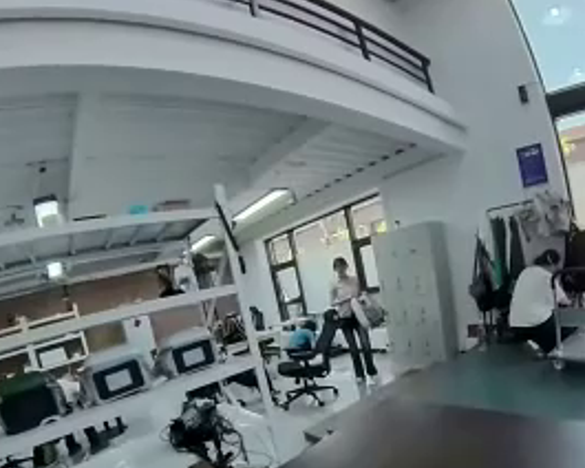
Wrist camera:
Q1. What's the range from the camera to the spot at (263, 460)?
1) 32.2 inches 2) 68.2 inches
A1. 2

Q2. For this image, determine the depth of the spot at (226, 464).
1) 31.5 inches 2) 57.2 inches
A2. 2

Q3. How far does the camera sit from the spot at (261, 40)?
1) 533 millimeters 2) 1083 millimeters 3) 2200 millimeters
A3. 3

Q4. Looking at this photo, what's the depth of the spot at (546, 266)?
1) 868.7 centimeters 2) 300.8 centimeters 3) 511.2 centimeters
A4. 2

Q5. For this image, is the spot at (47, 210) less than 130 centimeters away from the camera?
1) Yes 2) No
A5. 2

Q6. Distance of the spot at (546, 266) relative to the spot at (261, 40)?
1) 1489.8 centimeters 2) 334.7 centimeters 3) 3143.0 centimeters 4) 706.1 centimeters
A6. 2

